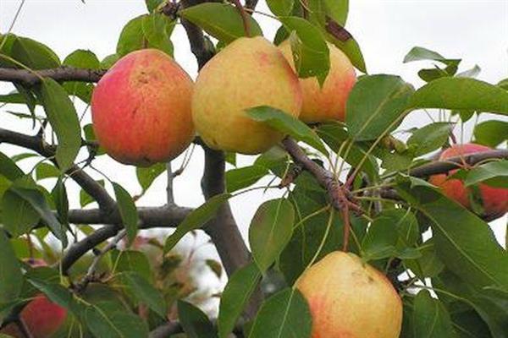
distance camera the red blushed pear at pixel column 242, row 93
Reply in plain English.
1022 millimetres.
Does the green leaf at pixel column 62, row 122 sit beyond the 3000 millimetres mark from the camera?
no
Looking at this photo, what's the depth of the ripe pear at pixel column 143, row 109? Reply in plain English.
1072 millimetres.
What's the camera's distance to the cluster of pear at pixel column 211, row 103? Reply in plain English.
Roughly 1023 millimetres from the viewpoint.
What distance separates the green leaf at pixel column 62, row 122 from the cluster of pear at pixel column 211, row 103? Reply in plain English.
approx 175 millimetres
Please tell me the depth of the spot at pixel column 78, row 60 as seen from the camera. Reply in plain English.
Maybe 1375 millimetres.
Does the gap between the lens and the spot at pixel column 383, row 115 exceed 3000 millimetres?
no
